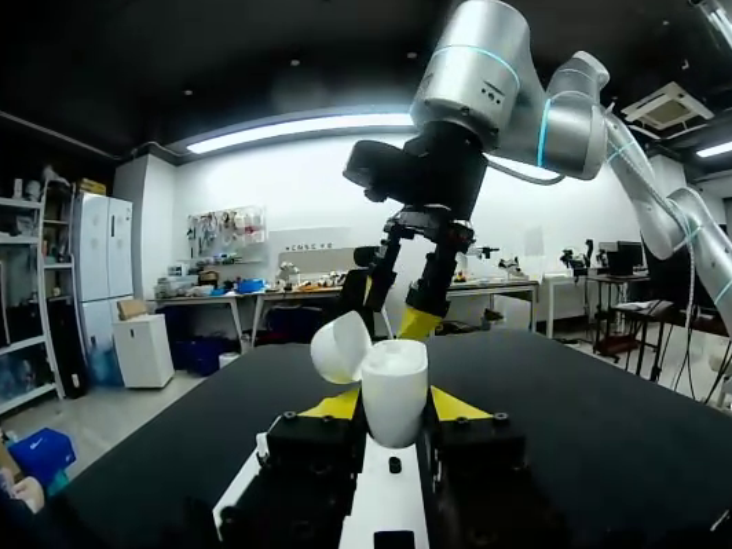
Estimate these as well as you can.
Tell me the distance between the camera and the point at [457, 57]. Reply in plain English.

Estimated at 0.203 meters.

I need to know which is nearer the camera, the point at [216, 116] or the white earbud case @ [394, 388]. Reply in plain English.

It looks like the white earbud case @ [394, 388] is nearer.

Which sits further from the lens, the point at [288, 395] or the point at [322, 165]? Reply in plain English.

My answer is the point at [322, 165].

